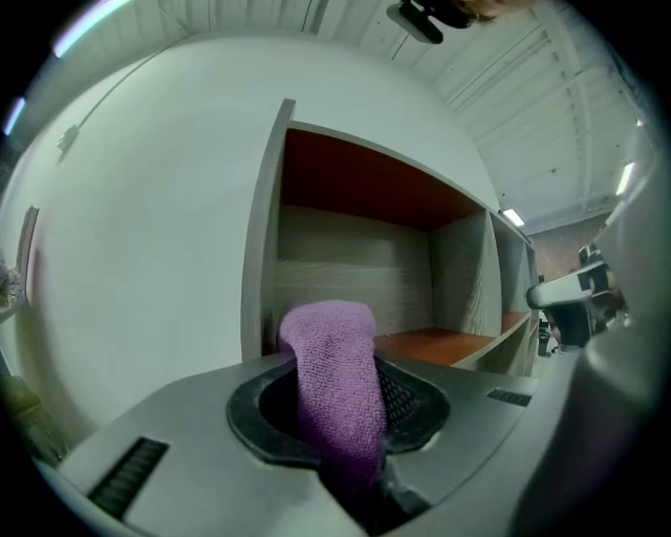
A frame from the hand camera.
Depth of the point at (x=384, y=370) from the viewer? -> 8.7 cm.
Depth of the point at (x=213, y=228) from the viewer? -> 19.6 cm.
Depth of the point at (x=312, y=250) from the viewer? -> 23.2 cm.
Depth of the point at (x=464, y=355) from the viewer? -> 13.9 cm.
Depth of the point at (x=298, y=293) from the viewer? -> 21.5 cm.
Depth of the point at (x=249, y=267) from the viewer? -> 8.1 cm.
